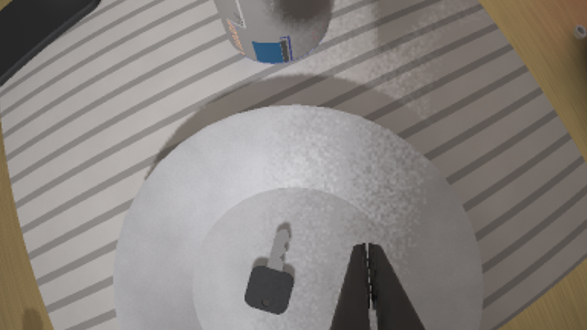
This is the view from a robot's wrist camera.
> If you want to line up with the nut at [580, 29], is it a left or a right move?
Right.
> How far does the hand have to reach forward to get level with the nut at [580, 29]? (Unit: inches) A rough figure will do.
That'd be 6 in.
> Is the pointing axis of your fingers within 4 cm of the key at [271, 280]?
no
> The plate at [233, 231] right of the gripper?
no
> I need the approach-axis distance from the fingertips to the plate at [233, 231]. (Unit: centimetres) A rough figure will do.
6 cm or so.
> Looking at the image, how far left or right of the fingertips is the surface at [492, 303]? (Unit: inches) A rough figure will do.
Estimate: 3 in right.
